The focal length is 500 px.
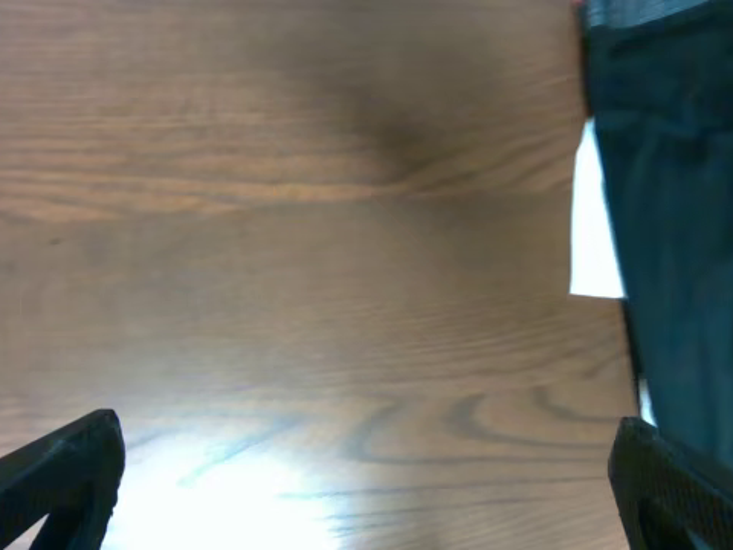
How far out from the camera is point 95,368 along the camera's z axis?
39.8cm

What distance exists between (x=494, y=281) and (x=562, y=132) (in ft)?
0.547

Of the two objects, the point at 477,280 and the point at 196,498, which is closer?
the point at 196,498

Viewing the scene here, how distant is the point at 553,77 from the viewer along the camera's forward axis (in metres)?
0.488

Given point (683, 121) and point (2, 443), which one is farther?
point (683, 121)

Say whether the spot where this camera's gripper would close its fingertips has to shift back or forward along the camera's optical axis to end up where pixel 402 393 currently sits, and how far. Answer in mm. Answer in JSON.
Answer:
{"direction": "forward", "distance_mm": 331}

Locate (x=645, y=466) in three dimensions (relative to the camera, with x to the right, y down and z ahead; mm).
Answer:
(48, 33, 85)

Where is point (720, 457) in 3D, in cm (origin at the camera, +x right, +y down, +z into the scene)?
(30.6, 15.8, 42.6)

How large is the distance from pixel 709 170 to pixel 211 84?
469 millimetres

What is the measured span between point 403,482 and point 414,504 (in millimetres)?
21

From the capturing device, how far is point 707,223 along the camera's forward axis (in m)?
0.454

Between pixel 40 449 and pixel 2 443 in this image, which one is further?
pixel 2 443

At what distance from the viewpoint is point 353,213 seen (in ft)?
1.454

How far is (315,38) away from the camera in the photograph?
0.462m

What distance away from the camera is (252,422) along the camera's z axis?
1.336ft

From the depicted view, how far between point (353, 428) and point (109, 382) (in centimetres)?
20.2

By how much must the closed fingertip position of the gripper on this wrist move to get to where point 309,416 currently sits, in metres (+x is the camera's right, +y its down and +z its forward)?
(-0.047, 0.083, 0.319)

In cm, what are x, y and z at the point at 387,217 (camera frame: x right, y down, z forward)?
(1.9, -5.2, 44.6)

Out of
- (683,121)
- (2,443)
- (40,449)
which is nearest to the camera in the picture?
(40,449)

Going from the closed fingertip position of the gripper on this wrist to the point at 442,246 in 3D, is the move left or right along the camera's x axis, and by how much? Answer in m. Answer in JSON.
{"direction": "right", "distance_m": 0.069}

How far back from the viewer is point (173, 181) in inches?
16.81

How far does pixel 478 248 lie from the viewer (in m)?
0.453

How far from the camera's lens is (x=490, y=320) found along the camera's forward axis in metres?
0.445

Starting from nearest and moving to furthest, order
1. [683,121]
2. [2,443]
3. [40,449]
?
[40,449] < [2,443] < [683,121]

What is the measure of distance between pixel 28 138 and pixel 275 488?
1.181 feet

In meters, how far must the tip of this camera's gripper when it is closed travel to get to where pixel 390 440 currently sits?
0.341

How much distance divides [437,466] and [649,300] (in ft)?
0.798
